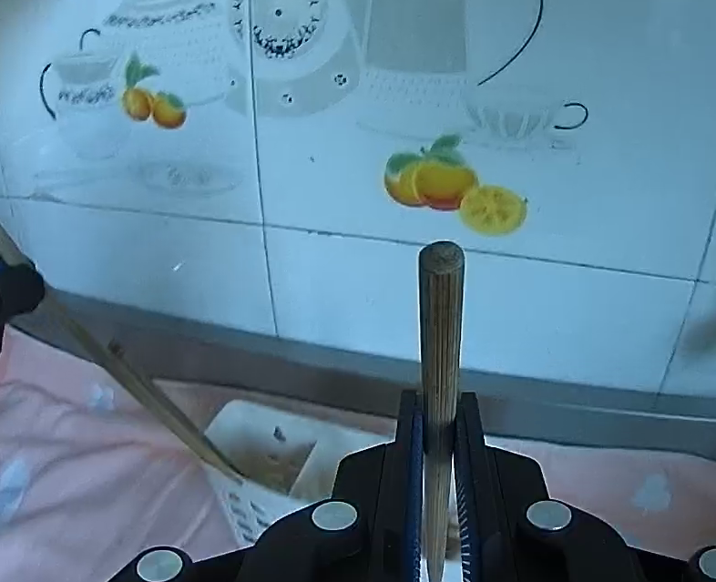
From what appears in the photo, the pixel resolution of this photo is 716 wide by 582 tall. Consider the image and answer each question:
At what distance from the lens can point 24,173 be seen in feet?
1.633

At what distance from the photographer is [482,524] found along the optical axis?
0.238 feet

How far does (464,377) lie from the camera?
1.462 feet

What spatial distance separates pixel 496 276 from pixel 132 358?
37.0cm

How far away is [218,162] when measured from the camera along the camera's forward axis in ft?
1.379

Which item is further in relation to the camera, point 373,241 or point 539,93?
point 373,241

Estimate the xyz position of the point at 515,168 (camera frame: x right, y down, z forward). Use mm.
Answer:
(102, -81, 352)

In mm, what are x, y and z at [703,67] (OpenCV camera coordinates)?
(208, -137, 275)

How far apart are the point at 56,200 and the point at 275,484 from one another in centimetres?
34.8

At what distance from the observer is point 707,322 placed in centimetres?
36.2

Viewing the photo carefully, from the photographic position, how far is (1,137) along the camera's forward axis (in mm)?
484

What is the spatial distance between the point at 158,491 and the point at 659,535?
1.485ft

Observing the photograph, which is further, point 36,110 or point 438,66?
point 36,110

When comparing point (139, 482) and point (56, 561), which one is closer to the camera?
point (56, 561)

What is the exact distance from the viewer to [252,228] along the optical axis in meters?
0.442

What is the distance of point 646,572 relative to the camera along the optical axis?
0.061 m

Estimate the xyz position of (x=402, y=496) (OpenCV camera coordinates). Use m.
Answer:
(0.006, 0.031, 0.080)

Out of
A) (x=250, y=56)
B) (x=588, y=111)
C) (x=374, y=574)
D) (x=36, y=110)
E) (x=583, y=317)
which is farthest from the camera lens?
(x=36, y=110)

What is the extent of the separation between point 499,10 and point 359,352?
0.963ft

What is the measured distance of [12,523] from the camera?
429 millimetres

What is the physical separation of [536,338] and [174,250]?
1.038 ft

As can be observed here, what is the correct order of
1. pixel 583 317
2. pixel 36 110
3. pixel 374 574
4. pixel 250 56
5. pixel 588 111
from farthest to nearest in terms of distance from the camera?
1. pixel 36 110
2. pixel 583 317
3. pixel 250 56
4. pixel 588 111
5. pixel 374 574
